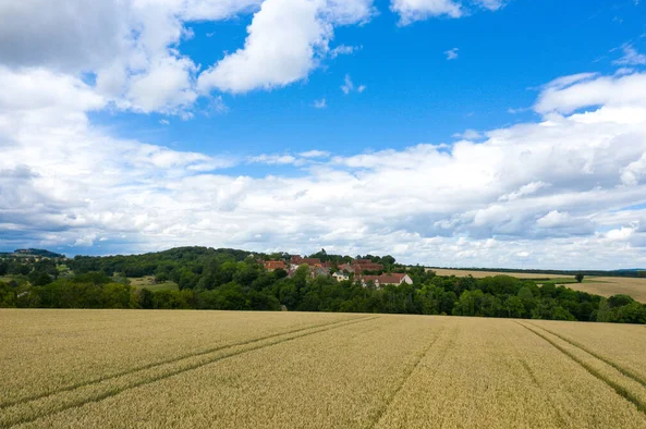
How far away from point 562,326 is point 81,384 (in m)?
49.3

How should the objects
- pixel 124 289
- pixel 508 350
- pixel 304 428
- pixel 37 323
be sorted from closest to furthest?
pixel 304 428 → pixel 508 350 → pixel 37 323 → pixel 124 289

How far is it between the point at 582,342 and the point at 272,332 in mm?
21008

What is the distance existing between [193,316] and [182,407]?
1391 inches

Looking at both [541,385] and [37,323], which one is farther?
[37,323]

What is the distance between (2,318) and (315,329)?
24.4 m

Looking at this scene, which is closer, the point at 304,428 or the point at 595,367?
the point at 304,428

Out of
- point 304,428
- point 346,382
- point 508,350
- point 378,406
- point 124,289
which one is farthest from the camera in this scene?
point 124,289

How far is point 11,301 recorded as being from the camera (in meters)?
59.6

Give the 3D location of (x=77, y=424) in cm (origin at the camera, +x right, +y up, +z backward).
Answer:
(-503, -432, -859)

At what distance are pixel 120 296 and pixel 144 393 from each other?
61985 millimetres

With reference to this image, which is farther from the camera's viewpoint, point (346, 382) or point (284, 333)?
point (284, 333)

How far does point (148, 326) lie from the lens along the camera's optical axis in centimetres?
3033

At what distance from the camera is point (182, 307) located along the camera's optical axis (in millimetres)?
74808

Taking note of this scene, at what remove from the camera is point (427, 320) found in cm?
4767

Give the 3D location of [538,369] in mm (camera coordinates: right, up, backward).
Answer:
(8686, -6266, -16856)

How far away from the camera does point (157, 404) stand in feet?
33.2

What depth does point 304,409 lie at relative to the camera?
1007 cm

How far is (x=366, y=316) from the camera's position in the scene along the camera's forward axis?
50010 millimetres

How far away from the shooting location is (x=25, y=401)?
10208mm

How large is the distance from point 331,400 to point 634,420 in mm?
7631

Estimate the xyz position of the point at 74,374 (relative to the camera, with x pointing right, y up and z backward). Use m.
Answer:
(-7.66, -4.94, -12.90)

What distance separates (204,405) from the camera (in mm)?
10142
